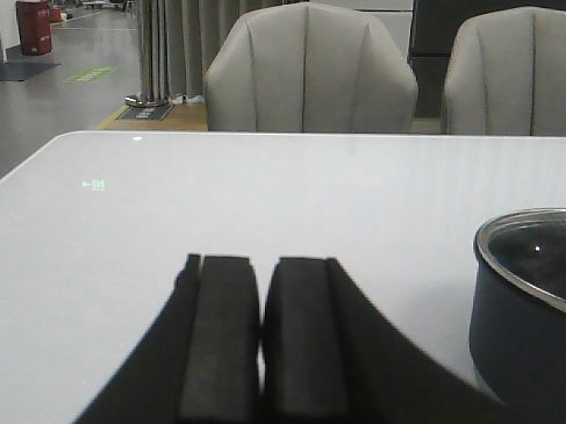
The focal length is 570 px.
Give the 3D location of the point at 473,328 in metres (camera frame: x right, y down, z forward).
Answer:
(0.128, 0.077, 0.398)

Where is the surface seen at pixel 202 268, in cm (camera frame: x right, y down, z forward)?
(-1.5, 1.1, 10.9)

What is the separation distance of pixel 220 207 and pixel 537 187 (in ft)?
1.286

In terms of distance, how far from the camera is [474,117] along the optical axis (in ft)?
4.107

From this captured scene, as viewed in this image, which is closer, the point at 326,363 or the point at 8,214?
the point at 326,363

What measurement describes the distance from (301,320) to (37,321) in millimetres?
397

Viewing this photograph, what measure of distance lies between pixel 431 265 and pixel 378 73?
0.813m

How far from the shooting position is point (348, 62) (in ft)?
4.249

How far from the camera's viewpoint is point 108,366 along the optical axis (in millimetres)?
398

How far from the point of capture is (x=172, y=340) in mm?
86

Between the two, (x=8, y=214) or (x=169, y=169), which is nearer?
(x=8, y=214)

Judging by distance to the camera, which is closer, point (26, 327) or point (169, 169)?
point (26, 327)

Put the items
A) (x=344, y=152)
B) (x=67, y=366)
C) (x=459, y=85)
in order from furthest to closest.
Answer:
(x=459, y=85), (x=344, y=152), (x=67, y=366)

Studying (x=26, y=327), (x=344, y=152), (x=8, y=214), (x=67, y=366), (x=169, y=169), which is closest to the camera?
(x=67, y=366)

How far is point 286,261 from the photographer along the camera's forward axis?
113 mm

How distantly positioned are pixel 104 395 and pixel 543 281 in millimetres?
308

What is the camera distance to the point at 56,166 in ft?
2.361

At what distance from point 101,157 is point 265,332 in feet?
2.321

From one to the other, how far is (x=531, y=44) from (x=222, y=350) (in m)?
1.403

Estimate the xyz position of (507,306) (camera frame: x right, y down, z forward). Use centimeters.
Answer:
(13.1, 5.4, 34.4)

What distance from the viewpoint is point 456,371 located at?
400 millimetres

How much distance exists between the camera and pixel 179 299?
0.322 feet

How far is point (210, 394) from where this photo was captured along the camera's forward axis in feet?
0.258
